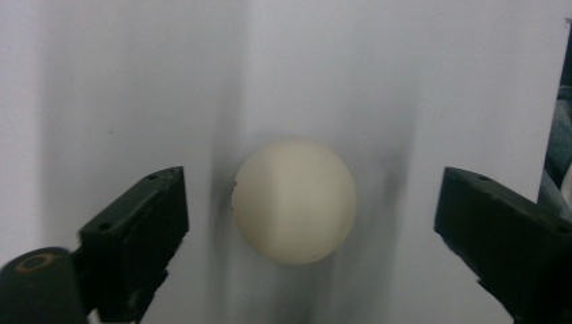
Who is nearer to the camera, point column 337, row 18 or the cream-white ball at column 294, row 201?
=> the cream-white ball at column 294, row 201
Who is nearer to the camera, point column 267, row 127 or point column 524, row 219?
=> point column 524, row 219
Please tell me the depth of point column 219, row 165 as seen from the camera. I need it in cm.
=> 11.8 cm
